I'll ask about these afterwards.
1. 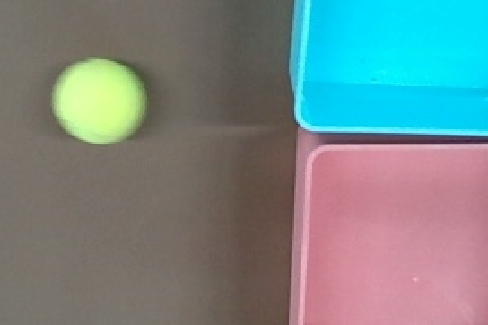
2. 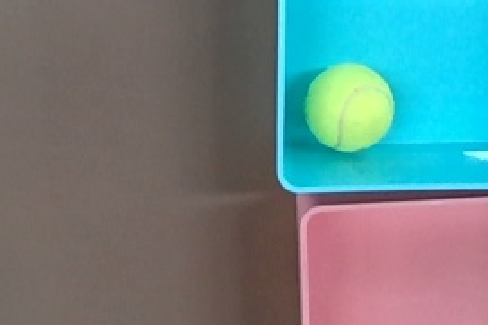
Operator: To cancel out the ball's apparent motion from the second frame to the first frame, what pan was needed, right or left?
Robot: left
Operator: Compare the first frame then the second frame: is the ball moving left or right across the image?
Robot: right
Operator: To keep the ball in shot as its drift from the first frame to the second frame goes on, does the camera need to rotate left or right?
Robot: right
